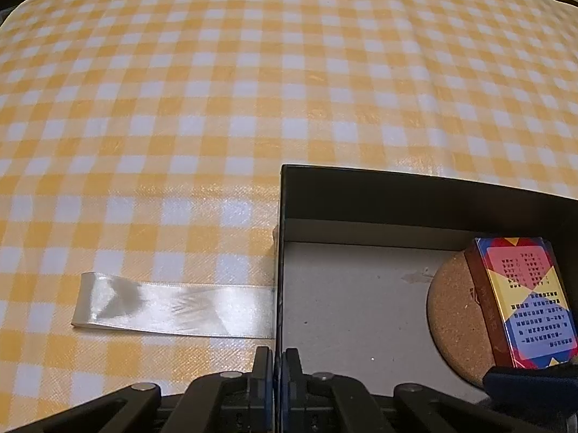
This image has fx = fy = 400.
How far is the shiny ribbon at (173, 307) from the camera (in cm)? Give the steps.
Actual span ≈ 3.0 cm
Edges: (171, 335), (175, 284)
Span in the image = √((175 − 171)² + (335 − 284)²) = 51 px
Depth = focal length × actual span ÷ span in the image = 400 × 3.0 ÷ 51 = 23.5 cm
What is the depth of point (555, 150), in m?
0.30
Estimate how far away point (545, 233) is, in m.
0.23
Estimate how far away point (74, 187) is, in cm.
26.0
